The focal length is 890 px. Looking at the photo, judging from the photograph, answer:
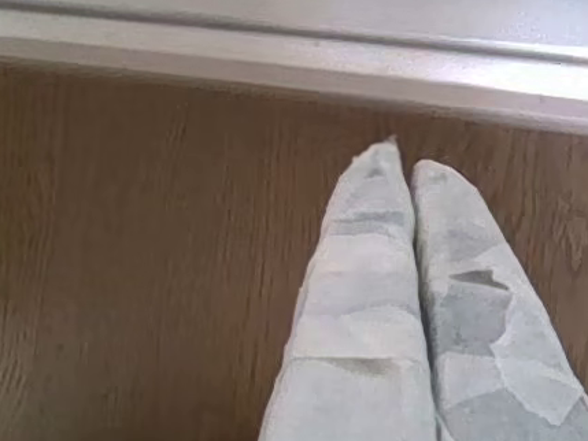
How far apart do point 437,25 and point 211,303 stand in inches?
9.85

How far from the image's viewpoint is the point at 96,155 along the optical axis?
2.165ft

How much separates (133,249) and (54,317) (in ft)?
0.270

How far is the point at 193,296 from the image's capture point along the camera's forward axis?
2.071 feet

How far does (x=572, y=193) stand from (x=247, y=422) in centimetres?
26.8

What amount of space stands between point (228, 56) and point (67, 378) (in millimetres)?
274

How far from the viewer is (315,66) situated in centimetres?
53.5

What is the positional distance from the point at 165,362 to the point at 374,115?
0.752 feet

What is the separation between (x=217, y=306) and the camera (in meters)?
0.626

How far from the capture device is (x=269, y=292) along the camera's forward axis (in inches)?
24.18

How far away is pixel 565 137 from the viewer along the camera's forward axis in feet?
1.824

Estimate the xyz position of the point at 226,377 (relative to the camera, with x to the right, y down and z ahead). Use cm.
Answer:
(-4.5, 11.0, 62.1)

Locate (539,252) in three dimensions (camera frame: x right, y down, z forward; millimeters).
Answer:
(158, 21, 558)

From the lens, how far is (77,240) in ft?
2.173

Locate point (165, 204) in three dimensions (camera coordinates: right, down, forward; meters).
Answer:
(-0.090, -0.011, 0.641)

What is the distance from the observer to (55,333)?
66.5 centimetres

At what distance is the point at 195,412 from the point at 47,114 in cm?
24.9

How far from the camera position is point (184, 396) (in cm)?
63.0
